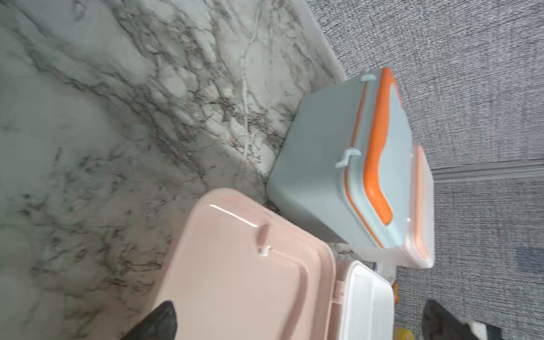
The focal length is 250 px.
Prompt: Give me the range from the camera to the point at (x=178, y=51). A rough figure will do.
Response: 27 cm

Prompt: distance camera the point at (x=201, y=180)
A rough figure will do.
Response: 27 cm

Prompt: Is the point at (x=55, y=181) more than 10 cm from where the picture was taken?
Response: yes

Prompt: Depth to the point at (x=457, y=20), please. A rough figure will do.
Response: 47 cm

Prompt: How far does the camera sit from the point at (x=388, y=192)? A rough figure will do.
Response: 29 cm

